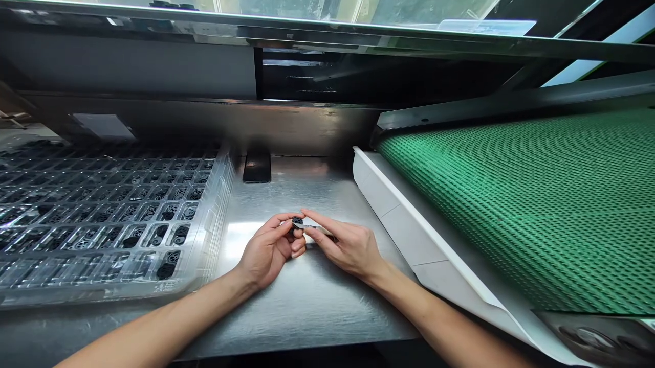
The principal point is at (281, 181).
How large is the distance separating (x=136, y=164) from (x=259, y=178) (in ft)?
0.968

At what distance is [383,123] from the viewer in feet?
1.302

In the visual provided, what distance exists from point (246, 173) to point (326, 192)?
241 millimetres

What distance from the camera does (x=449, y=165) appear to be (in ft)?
0.884

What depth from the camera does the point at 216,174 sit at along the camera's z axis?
36.3cm

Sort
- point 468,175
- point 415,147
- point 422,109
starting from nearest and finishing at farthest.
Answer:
point 468,175 → point 415,147 → point 422,109

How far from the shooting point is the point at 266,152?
0.569 m

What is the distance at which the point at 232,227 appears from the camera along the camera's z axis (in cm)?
35.3

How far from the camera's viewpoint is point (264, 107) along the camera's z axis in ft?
1.323

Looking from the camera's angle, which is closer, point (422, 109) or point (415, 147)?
point (415, 147)

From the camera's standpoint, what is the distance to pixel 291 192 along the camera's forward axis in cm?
43.0

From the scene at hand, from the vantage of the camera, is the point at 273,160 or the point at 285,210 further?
the point at 273,160

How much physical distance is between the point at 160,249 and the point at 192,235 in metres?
0.054

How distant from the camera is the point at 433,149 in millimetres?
307

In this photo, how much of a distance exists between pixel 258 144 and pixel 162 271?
1.652ft

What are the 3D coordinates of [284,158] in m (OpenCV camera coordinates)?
(0.011, -0.104, 0.547)

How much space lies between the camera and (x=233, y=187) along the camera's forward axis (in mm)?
433

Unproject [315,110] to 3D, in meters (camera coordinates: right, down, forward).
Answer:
(0.087, -0.243, 0.410)

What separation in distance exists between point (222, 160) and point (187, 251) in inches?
10.44

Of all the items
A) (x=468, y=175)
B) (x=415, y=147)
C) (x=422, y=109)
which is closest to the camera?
(x=468, y=175)

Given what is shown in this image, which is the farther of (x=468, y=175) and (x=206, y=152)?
(x=206, y=152)

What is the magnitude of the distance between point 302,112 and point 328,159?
0.237m

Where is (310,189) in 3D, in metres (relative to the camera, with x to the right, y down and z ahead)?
(0.080, 0.028, 0.446)
